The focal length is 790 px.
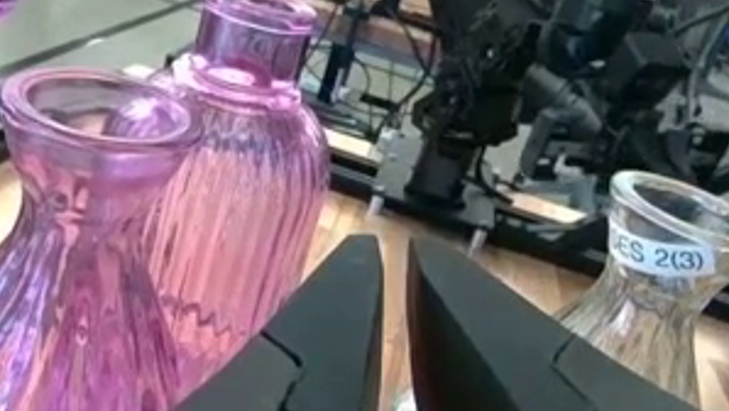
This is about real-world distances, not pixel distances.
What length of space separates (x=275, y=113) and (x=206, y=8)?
0.03 meters

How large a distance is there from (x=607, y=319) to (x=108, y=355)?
0.12 meters

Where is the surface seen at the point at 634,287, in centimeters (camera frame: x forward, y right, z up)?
(19.2, 6.4, -1.9)

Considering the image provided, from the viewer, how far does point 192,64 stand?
0.641ft

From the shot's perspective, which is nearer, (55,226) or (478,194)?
(55,226)

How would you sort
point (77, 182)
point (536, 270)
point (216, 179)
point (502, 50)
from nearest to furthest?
point (77, 182) → point (216, 179) → point (502, 50) → point (536, 270)

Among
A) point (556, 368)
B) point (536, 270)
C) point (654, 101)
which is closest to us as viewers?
point (556, 368)

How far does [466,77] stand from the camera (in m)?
0.76

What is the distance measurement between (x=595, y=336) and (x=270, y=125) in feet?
0.30

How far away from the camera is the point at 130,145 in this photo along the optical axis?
142mm

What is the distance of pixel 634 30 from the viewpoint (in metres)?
0.64

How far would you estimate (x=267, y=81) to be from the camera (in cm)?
19.7

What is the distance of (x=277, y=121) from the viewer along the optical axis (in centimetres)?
19.6

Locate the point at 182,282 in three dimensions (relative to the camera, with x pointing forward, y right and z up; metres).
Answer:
(0.194, -0.045, -0.018)

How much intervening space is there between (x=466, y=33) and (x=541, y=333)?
725 millimetres

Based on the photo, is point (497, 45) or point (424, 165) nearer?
point (497, 45)

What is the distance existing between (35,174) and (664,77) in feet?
1.86

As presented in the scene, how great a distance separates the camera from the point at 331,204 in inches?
31.24

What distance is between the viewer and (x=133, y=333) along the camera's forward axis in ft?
0.54

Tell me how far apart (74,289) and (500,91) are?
2.109 ft

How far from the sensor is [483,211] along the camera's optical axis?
2.711ft

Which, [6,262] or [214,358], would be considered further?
[214,358]

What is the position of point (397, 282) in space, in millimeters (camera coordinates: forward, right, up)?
(675, 27, -63)
